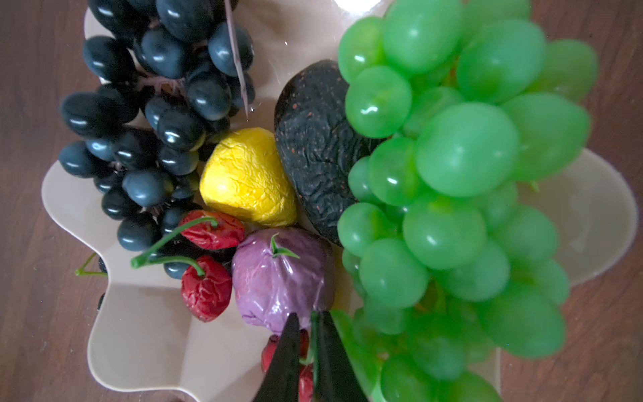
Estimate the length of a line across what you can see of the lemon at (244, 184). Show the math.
Physical size ≈ 4.8 cm
Endpoints: (226, 137), (259, 223)
Apparent size = √((259 - 226)² + (223 - 137)²) = 92 px
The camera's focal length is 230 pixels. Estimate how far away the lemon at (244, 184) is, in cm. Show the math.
Distance = focal length × physical size / apparent size = 230 × 4.8 / 92 = 12.0 cm
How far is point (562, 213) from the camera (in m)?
0.079
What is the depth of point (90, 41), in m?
0.103
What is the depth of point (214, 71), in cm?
9.7
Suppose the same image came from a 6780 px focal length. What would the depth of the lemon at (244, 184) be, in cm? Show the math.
Distance = focal length × physical size / apparent size = 6780 × 4.8 / 92 = 353.7 cm
